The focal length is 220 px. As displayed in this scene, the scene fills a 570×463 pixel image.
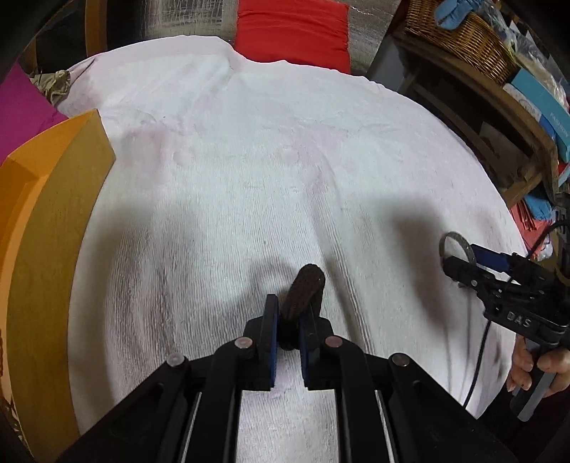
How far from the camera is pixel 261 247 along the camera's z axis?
150mm

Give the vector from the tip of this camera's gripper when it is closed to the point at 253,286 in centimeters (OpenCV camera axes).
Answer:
(-1.9, -0.8, 0.5)

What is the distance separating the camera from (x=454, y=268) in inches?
5.96

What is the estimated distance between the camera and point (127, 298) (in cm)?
11.1

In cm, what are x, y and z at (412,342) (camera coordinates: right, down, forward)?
(9.6, 7.3, 13.1)

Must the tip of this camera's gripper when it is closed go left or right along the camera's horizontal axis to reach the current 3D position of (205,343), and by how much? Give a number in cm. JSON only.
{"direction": "left", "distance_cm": 4.5}

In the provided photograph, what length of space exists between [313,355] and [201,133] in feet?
0.72

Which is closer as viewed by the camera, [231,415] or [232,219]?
[231,415]

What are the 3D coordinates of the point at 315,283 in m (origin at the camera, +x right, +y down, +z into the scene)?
(0.016, 0.020, 0.111)

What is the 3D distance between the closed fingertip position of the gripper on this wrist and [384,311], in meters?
0.07

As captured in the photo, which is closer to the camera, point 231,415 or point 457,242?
point 231,415

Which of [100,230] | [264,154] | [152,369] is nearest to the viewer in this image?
[152,369]

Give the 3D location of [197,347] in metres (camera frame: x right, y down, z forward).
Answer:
(-0.050, 0.059, 0.109)

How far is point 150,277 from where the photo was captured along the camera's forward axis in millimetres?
122

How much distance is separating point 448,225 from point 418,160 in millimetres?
111

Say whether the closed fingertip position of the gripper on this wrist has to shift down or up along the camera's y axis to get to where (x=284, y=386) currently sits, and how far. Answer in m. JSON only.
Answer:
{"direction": "down", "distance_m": 0.048}

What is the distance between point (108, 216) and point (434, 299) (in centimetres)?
28.0

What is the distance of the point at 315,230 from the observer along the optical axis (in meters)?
0.16

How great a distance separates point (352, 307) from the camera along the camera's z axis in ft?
0.45

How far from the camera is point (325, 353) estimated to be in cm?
6.9

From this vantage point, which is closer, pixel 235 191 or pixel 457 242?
pixel 235 191

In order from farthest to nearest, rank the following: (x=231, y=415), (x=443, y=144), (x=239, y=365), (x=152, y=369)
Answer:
(x=443, y=144)
(x=152, y=369)
(x=239, y=365)
(x=231, y=415)

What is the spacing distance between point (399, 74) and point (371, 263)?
3.882 feet

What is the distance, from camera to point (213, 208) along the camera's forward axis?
158mm

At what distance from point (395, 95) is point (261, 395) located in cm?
72.1

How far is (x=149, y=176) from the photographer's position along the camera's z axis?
0.523ft

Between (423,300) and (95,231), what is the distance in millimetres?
269
